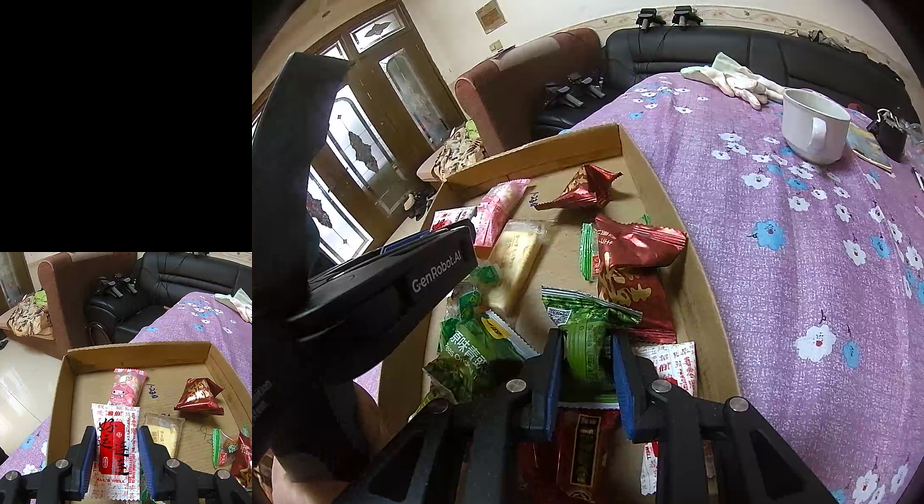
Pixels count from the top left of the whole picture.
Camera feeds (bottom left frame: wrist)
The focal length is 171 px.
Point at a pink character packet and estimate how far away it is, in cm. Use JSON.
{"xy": [128, 387], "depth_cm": 18.7}
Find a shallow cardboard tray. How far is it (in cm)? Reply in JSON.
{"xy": [135, 353], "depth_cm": 22.0}
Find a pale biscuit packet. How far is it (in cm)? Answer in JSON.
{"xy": [164, 433], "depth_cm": 15.5}
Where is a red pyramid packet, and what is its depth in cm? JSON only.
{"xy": [198, 397], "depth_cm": 16.5}
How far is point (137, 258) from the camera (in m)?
1.34
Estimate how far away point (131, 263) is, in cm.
126.4
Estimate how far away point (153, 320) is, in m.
1.11
